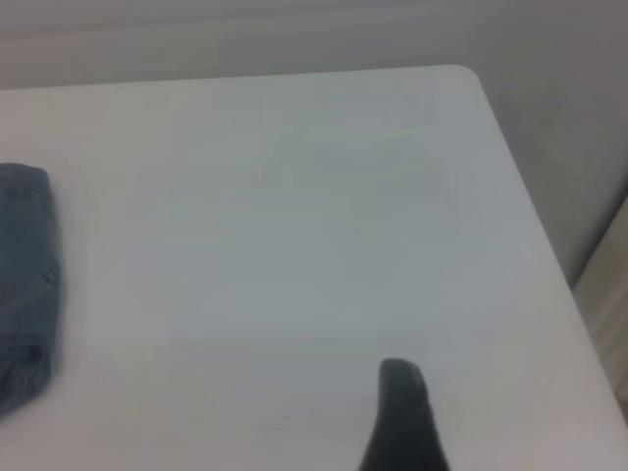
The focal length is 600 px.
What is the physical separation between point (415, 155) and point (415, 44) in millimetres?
161

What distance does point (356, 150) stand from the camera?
1.487 feet

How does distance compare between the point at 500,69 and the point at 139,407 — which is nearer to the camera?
the point at 139,407

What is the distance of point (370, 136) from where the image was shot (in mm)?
464

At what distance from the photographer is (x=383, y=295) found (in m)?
0.367

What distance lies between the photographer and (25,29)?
1.802 feet

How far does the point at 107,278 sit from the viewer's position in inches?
14.97

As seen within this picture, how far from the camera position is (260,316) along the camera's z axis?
0.359 m

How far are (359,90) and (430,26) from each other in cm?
10.3

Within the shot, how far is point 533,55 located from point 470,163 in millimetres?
191

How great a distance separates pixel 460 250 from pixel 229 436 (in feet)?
0.612

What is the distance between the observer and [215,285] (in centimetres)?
37.5

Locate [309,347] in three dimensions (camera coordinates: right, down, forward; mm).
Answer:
(1, 62, 345)

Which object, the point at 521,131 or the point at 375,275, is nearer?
the point at 375,275

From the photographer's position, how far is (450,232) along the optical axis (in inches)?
15.76

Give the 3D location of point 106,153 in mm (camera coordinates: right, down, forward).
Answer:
(-154, -67, 458)

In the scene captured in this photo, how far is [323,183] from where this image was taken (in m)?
0.432

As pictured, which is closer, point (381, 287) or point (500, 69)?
point (381, 287)

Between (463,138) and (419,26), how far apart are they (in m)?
0.142

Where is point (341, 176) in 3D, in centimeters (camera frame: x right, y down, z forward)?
(2.4, -4.8, 43.6)

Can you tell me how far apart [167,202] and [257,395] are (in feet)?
0.538
